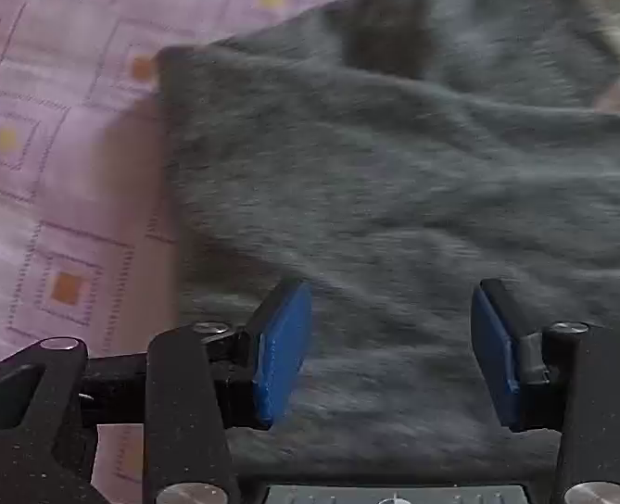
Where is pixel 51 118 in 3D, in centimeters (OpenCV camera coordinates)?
(-9.4, -4.5, 23.4)

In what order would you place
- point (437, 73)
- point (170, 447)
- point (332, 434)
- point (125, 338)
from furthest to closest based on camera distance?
point (437, 73)
point (125, 338)
point (332, 434)
point (170, 447)

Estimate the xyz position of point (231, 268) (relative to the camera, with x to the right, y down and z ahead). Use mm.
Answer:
(-23, 5, 204)

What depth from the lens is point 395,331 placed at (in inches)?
7.56

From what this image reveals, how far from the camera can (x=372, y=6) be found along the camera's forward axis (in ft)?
0.790

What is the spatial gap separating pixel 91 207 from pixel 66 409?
145 millimetres

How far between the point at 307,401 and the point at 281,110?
0.093 meters

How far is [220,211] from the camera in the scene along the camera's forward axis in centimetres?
21.0

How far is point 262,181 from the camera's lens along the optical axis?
0.212m

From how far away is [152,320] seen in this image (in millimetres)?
206

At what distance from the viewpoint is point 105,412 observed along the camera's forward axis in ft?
0.320

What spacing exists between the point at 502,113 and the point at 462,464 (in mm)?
113

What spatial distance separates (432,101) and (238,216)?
0.240 feet

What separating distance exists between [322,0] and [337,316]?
12.8 centimetres

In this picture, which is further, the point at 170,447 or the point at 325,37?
the point at 325,37

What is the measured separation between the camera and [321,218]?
20.6 centimetres

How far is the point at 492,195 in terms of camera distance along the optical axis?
202mm

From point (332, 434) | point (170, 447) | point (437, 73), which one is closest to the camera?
point (170, 447)

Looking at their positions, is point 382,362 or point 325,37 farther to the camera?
point 325,37

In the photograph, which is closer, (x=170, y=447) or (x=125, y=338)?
(x=170, y=447)

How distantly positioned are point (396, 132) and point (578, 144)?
60mm

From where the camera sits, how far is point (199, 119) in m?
0.219

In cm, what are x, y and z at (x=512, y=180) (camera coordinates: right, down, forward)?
(6.2, -2.1, 20.4)
